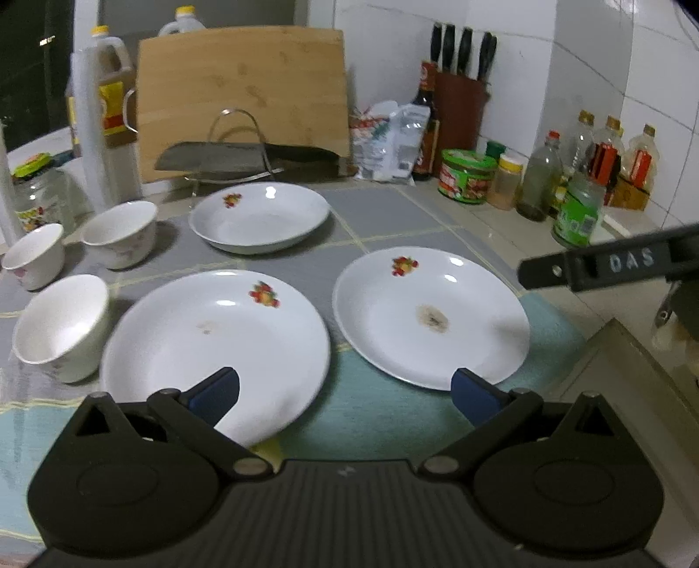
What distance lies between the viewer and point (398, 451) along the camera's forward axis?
213 millimetres

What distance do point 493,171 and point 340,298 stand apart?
421 mm

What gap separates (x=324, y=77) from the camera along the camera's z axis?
1.518ft

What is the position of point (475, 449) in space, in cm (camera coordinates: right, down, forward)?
(2.9, 3.6, 6.3)

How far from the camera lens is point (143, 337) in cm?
24.1

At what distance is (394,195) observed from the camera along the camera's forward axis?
53.9 centimetres

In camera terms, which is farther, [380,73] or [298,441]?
[380,73]

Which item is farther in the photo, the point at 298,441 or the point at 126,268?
the point at 126,268

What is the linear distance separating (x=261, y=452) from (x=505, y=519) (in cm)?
19.6

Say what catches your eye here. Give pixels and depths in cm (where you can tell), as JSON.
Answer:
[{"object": "bowl", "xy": [60, 328]}, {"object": "deep plate", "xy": [259, 216], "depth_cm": 44.6}]

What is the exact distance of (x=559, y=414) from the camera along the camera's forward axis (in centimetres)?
7.6

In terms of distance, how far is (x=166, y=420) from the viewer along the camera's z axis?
0.07 m

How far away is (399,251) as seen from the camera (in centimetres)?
34.8

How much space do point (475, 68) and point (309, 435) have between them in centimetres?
71.8

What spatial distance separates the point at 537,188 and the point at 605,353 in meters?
0.34

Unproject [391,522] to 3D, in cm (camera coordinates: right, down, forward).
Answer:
(0.7, 3.8, 4.4)

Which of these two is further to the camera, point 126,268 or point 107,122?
point 107,122

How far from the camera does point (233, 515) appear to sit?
0.143 ft
